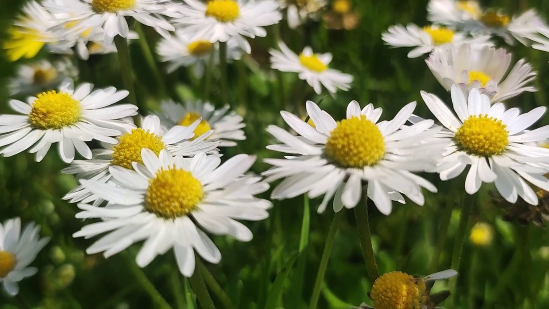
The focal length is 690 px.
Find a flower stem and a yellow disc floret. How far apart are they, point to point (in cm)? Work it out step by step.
Flower stem: pixel (324, 259), depth ≈ 9.3 cm
Yellow disc floret: pixel (356, 143), depth ≈ 8.7 cm
Difference in the image plane ≈ 1.6 cm
Depth difference = 9.3 - 8.7 = 0.6 cm
Straight-line distance = √(difference in the image plane² + depth difference²) = √(1.6² + 0.6²) = 1.7 cm
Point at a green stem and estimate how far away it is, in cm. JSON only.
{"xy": [459, 243], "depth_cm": 9.7}
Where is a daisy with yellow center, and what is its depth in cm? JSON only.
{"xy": [174, 206], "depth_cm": 8.7}
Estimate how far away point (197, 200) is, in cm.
8.9
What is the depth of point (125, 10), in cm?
11.8
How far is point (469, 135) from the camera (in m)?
0.095
